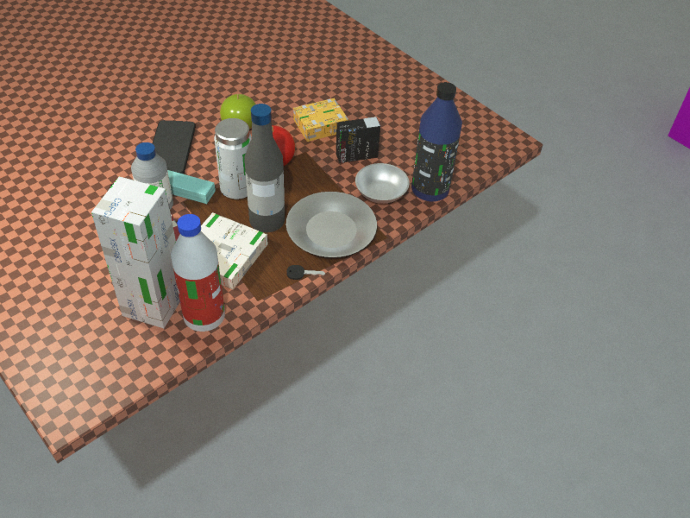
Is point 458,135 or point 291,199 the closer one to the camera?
point 458,135

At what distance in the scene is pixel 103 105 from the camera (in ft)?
4.888

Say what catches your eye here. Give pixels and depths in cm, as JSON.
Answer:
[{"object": "plate", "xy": [331, 224], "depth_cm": 129.7}, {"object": "box", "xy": [357, 139], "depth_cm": 137.2}, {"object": "bowl", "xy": [382, 182], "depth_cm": 136.9}, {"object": "bottle", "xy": [437, 146], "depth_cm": 125.4}]

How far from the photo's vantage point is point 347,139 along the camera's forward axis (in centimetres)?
136.6

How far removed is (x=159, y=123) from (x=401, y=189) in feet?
1.565

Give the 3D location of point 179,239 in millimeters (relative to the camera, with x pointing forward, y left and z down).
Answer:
(1032, 222, -26)

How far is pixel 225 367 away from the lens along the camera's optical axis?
7.089 feet

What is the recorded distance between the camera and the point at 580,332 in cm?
228.6

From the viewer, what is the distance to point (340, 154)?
1390 mm

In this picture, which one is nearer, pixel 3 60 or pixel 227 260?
pixel 227 260

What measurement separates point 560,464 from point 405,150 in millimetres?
1032

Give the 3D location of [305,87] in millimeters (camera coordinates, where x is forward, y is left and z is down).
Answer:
(1551, 79, -345)

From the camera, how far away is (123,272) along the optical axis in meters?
1.071

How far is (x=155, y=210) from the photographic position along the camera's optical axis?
1.014 m

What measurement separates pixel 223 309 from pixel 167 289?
0.089 meters

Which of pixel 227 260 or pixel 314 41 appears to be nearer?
pixel 227 260

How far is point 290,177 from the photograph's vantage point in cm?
137.5

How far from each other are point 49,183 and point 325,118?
1.662 ft
